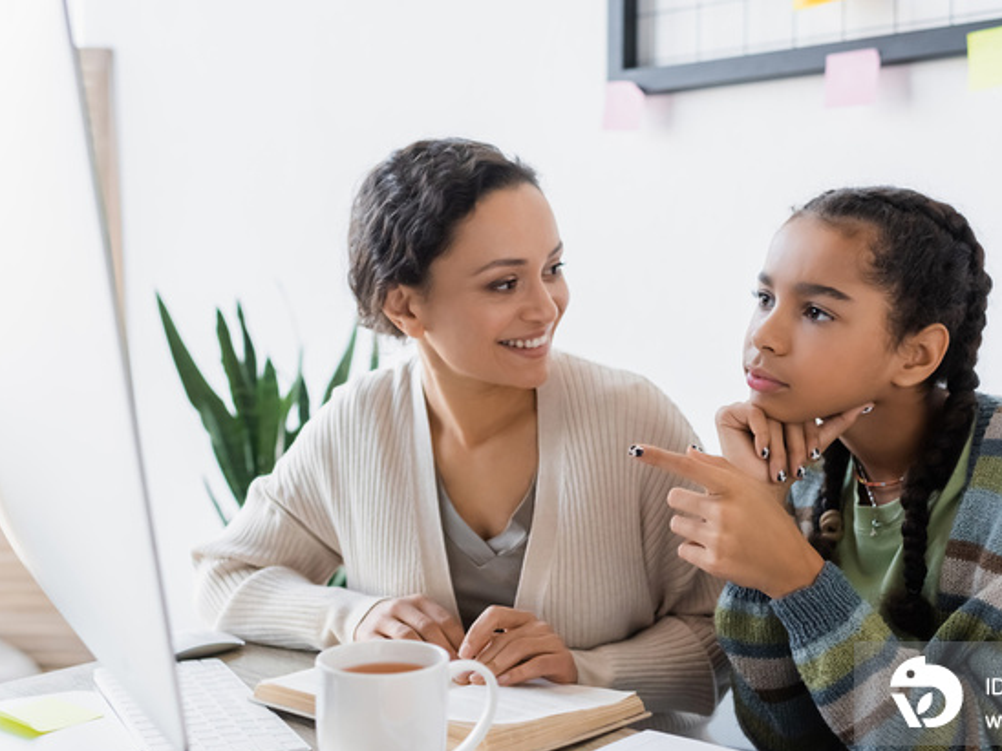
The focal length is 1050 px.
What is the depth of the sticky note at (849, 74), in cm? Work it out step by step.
Endpoints: (853, 50), (853, 105)
True size ≈ 8.9 cm
Size in pixels = 105 - 50 = 55 px
Distance = focal length · true size / size in pixels = 1050 · 8.9 / 55 = 169.9 cm
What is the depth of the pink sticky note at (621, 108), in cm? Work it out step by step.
Endpoints: (624, 80), (624, 130)
True size ≈ 9.4 cm
Size in pixels = 130 - 80 = 50 px
Distance = focal length · true size / size in pixels = 1050 · 9.4 / 50 = 197.4 cm
